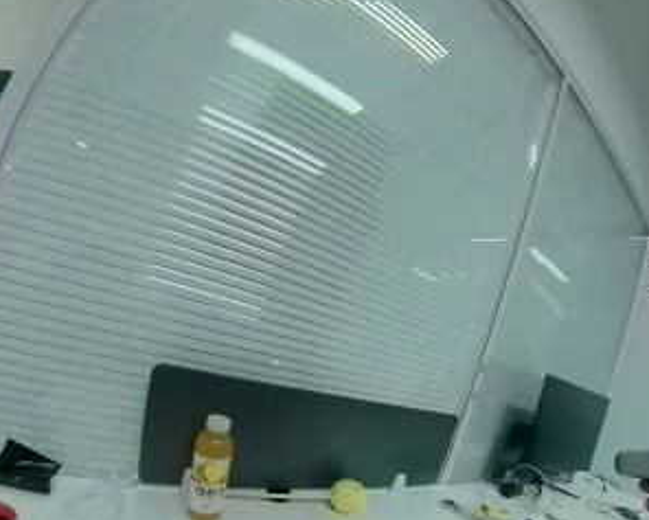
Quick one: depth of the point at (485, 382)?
865 millimetres
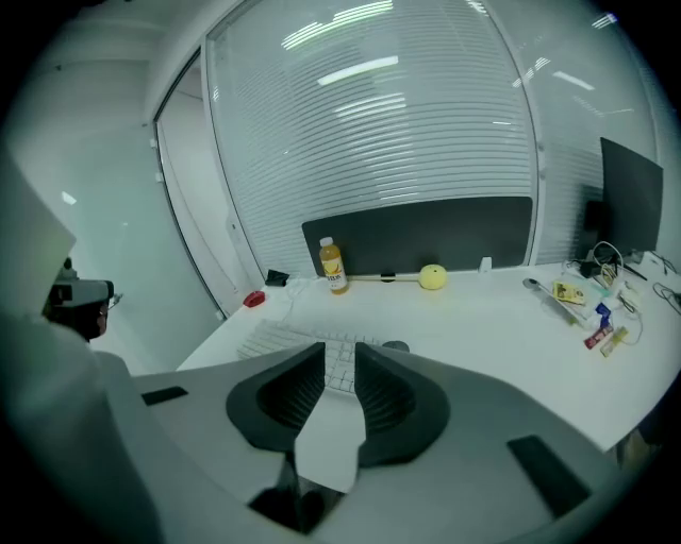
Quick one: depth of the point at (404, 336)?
336 millimetres
